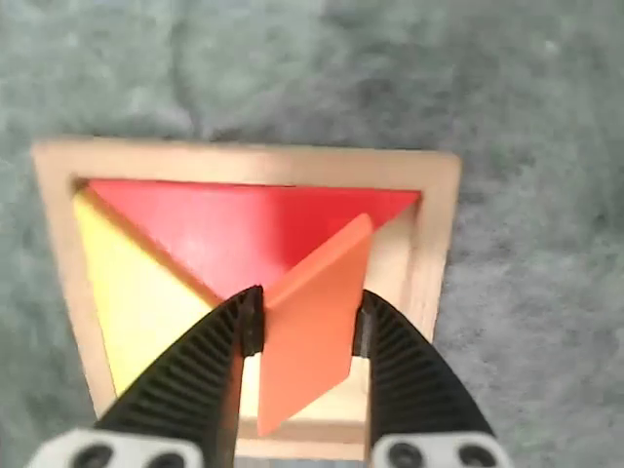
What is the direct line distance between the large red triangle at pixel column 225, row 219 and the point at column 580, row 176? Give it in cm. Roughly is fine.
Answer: 11
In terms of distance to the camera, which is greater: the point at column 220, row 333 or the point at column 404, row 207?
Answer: point at column 404, row 207
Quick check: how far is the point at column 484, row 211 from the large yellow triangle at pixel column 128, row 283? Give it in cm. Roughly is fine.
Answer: 12
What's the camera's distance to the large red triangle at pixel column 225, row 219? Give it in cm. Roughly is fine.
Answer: 13
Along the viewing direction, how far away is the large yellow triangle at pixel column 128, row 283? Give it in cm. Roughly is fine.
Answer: 14
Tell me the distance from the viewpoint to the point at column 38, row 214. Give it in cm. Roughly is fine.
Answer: 15
